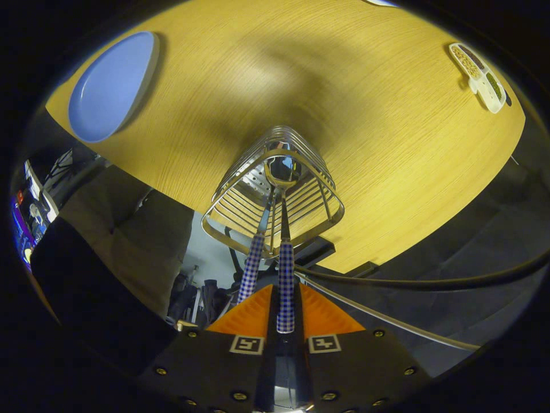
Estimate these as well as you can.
What's the depth to point x=147, y=168 in cm? A rough figure will do. Don't use digits.
twenty-two centimetres
What's the z-distance of point x=221, y=169 from the camera in cm? A rough figure will do. Don't use digits.
twenty-three centimetres
Depth estimate for point x=377, y=300, please. Report lengths in cm. A rough figure will do. Don't use digits.
sixty-five centimetres
Next: point x=346, y=105 or point x=423, y=183, which is closer to the camera?
point x=346, y=105
what depth is point x=332, y=345 at
Report lengths in cm. A rough figure will do. Don't use digits.
five centimetres
What's the depth of point x=149, y=221 in this frame in cm? A rough figure will do. Don't use digits.
thirty-nine centimetres
